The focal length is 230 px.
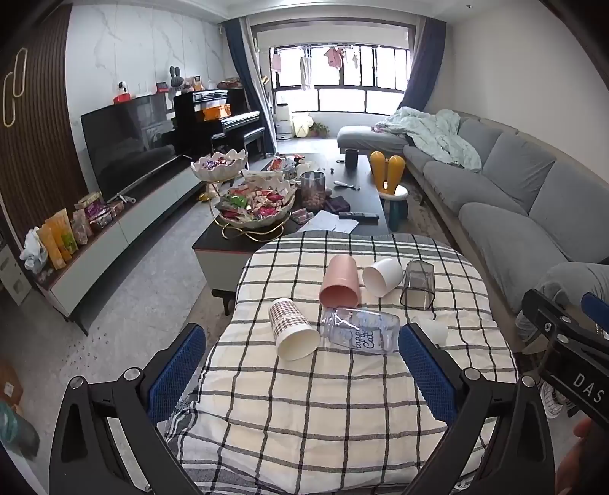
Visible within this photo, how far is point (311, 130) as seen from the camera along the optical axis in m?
4.25

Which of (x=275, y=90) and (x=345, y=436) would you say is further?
(x=275, y=90)

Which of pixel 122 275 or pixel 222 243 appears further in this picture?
pixel 122 275

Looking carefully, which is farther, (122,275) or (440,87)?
(440,87)

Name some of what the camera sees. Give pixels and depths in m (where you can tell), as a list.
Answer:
- small stool (396, 202): 1.430 m
- grey sofa (514, 198)
- smoky clear square cup (418, 285)
- snack bowl stand (255, 208): 0.777 m
- dark coffee table (267, 236)
- pink cup (340, 282): 0.401 m

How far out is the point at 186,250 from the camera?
1482mm

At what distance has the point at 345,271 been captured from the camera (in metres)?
0.43

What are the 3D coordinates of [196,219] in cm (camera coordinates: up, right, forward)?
(33.4, -89.1, 182.0)

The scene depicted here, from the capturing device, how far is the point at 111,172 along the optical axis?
1236mm

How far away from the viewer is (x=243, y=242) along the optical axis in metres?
0.78

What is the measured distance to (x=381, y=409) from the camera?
28.5 centimetres

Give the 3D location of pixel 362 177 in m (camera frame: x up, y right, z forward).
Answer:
(0.464, 0.349, 1.248)

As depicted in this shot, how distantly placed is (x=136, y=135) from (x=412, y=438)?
2383mm

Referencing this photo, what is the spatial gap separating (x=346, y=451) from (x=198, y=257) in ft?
2.51

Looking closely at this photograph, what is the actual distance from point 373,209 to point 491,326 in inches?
26.45

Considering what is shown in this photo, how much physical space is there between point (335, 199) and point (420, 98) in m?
2.85

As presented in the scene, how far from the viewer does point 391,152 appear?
218.7 centimetres

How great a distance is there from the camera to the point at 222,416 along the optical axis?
0.28m
